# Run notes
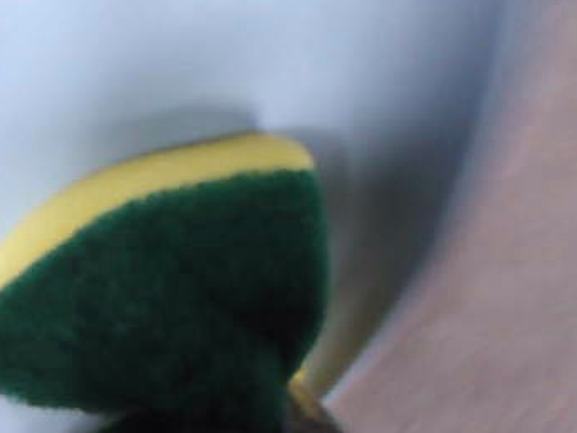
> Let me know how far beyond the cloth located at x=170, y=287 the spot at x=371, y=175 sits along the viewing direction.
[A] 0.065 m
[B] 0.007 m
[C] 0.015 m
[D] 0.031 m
[A]
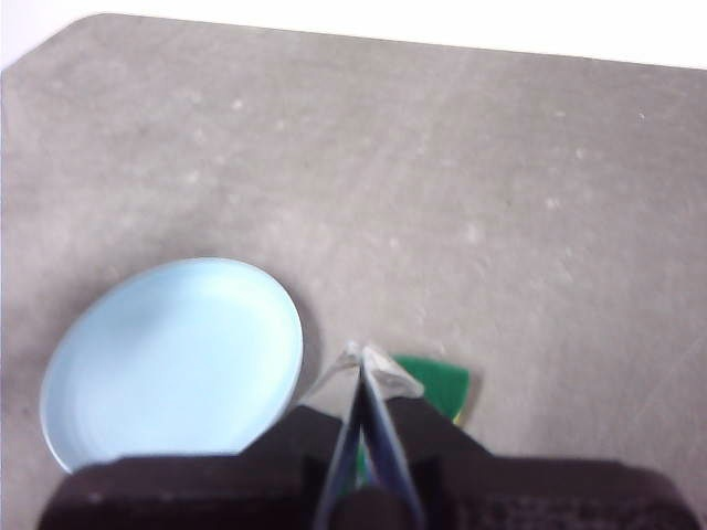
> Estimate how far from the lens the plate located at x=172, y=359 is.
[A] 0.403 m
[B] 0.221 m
[A]
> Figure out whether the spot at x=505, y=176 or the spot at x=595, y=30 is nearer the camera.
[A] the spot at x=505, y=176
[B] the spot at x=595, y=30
[A]
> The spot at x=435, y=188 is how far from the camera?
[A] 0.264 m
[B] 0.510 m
[B]
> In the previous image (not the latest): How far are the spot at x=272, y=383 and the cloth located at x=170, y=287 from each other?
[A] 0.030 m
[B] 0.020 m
[A]
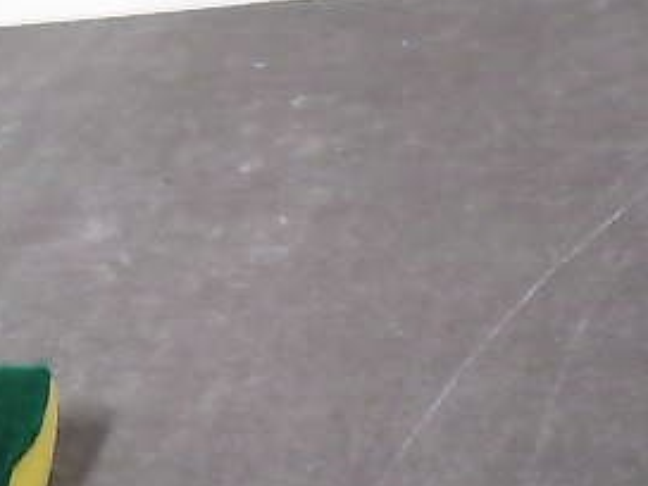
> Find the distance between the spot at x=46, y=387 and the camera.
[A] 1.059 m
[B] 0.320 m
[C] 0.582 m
[B]
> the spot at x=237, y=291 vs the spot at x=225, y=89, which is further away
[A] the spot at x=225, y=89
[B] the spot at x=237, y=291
[A]
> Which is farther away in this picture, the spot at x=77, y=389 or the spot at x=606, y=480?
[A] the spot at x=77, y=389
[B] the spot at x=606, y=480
[A]
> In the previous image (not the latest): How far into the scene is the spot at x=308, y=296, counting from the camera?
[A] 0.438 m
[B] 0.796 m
[A]
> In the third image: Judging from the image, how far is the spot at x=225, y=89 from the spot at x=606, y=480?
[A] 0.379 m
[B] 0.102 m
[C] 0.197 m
[A]
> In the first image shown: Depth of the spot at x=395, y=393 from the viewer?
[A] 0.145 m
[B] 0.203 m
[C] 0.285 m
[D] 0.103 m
[C]
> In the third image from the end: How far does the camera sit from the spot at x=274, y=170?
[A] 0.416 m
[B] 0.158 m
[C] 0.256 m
[B]
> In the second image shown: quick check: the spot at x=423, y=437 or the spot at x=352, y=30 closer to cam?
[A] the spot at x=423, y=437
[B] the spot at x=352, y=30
[A]
